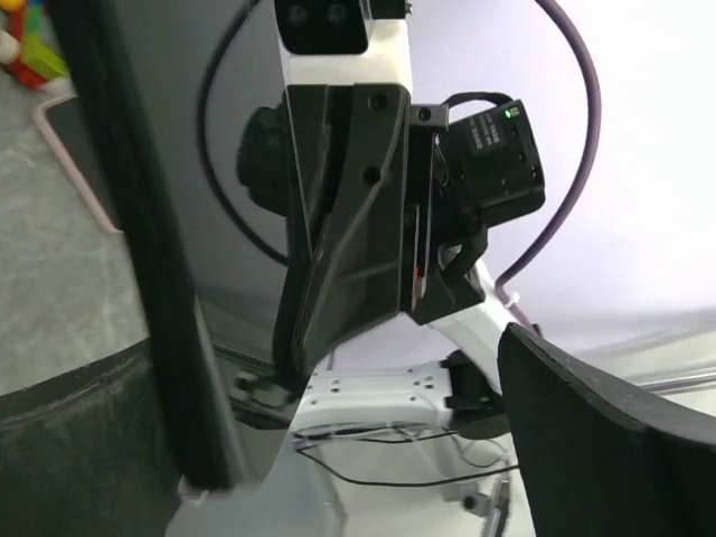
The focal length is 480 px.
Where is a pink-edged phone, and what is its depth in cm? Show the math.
Position in the image: (58, 120)
Edge pixels: (52, 100), (91, 212)
Apparent size = √((91 − 52)² + (212 − 100)²) = 119 px
Real size ≈ 12.1 cm
Depth = focal length × real size ÷ apparent size = 480 × 12.1 ÷ 119 = 48.8 cm
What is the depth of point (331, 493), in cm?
102.4
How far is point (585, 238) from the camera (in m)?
0.791
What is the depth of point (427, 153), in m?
0.227
